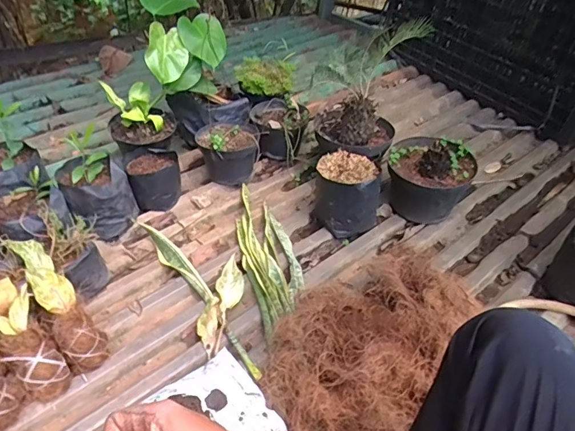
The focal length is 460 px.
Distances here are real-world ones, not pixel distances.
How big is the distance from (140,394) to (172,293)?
0.726 feet

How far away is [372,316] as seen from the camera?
825 mm

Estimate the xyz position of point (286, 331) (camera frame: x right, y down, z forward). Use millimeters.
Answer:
(-2, 203, 802)

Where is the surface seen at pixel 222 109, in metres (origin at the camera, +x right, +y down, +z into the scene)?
(-0.183, -0.301, 1.301)

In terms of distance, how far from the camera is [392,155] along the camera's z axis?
116.4 centimetres

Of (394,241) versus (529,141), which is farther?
(529,141)

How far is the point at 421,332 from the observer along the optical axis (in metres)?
0.79

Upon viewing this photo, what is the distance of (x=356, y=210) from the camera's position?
108.2 cm

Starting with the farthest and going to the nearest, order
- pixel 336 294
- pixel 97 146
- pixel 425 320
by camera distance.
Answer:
pixel 97 146
pixel 336 294
pixel 425 320

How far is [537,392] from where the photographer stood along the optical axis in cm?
40.1

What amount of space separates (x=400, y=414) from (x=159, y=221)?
2.398 ft

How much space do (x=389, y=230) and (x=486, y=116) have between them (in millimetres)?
822

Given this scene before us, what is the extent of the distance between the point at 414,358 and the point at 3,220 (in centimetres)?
85.8

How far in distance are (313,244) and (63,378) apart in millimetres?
585

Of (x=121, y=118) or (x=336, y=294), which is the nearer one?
(x=336, y=294)

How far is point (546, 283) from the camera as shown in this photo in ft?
3.39

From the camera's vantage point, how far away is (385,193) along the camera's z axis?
1176mm

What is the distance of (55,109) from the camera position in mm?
1495

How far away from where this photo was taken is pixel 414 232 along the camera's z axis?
3.768ft

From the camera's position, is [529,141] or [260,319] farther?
[529,141]

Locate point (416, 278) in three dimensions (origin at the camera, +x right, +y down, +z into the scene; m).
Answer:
(0.267, 0.130, 0.952)

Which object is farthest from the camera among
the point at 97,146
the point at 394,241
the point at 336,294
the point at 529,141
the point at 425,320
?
the point at 529,141

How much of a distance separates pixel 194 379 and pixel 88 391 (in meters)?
0.21
